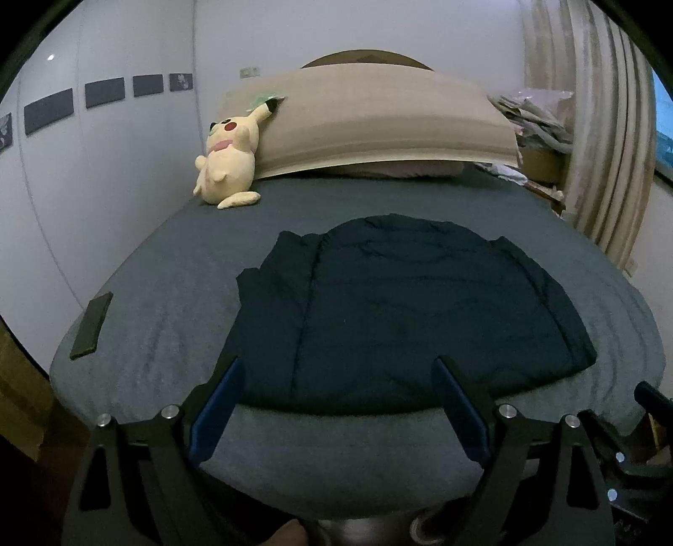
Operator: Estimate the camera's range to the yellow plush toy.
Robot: 59.4 cm
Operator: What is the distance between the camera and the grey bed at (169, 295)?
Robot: 36.1 cm
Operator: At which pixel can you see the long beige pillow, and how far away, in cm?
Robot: (378, 121), 67.3 cm
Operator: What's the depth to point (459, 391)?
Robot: 8.6 cm
